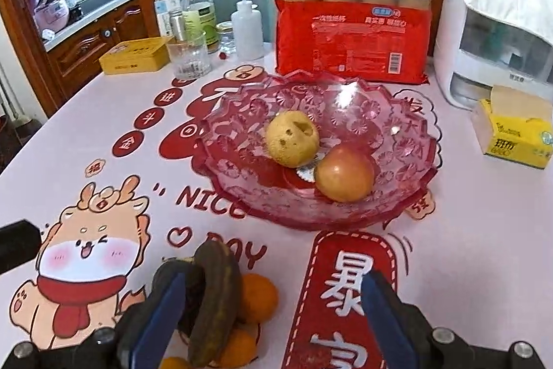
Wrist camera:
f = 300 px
[request] Would a ruler show the red apple located at x=344, y=173 as wider than 30 millimetres?
[reply] yes
[request] Tell me the distance from the viewpoint to the fruit plate located at x=352, y=112. Answer in millimetres. Reply in plain English.
[reply] 410 millimetres.
[request] Tell me the distance from the viewpoint to the red apple located at x=344, y=173. Answer in millimetres. Reply in plain English.
[reply] 304 millimetres or so.
